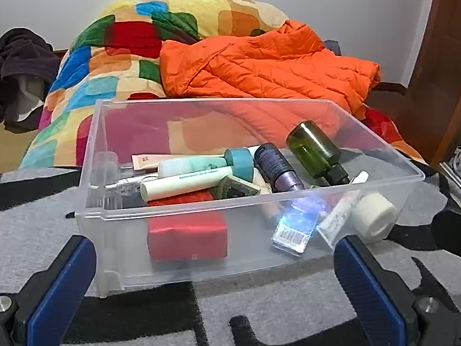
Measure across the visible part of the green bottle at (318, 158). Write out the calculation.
Real size ≈ 4.1 cm
Edges: (305, 170), (334, 144)
Size in pixels = sqrt((334 - 305)^2 + (170 - 144)^2) = 39 px
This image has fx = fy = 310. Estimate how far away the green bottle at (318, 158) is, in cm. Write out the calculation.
Distance from the camera = focal length * real size / size in pixels = 310 * 4.1 / 39 = 32.6 cm
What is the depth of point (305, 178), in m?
0.329
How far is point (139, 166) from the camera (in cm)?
29.6
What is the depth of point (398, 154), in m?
0.247
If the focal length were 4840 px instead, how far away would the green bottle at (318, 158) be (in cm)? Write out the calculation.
Distance from the camera = focal length * real size / size in pixels = 4840 * 4.1 / 39 = 508.8 cm
